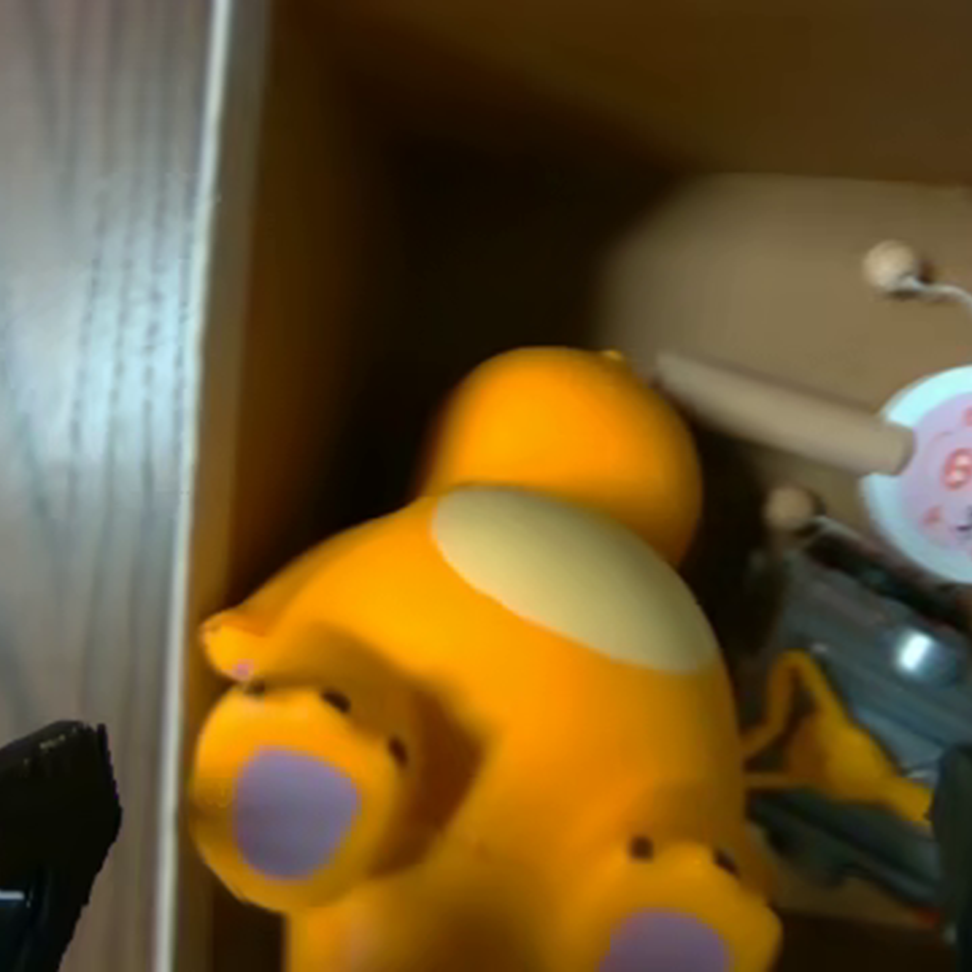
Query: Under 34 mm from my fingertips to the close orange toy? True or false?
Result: true
